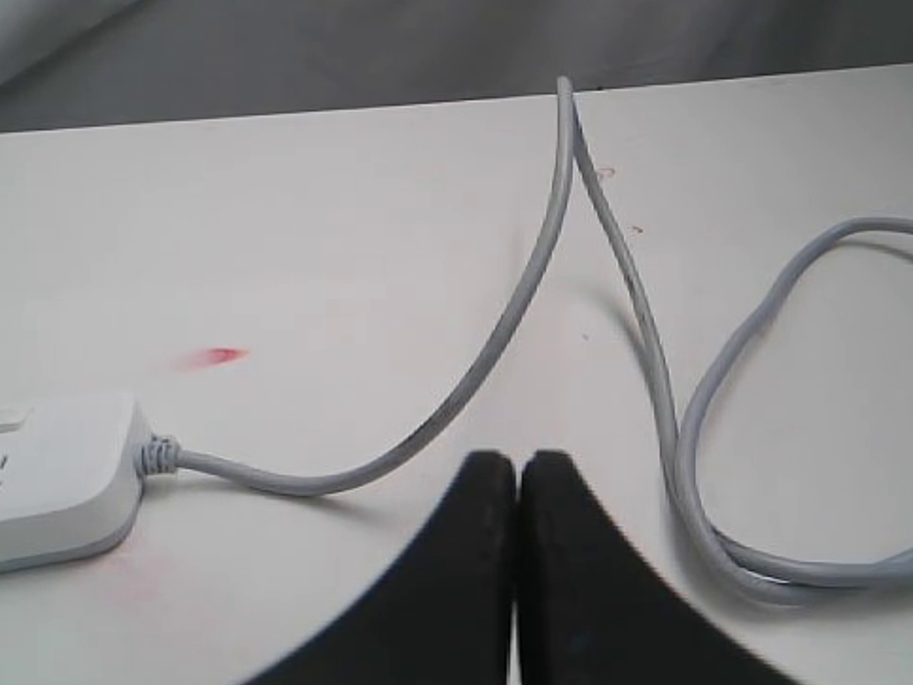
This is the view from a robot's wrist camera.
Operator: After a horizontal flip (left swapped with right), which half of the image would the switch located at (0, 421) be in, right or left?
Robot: right
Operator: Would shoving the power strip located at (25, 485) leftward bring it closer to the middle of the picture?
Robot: no
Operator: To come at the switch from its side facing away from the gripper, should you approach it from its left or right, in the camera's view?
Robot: left
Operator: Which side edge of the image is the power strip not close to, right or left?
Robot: right
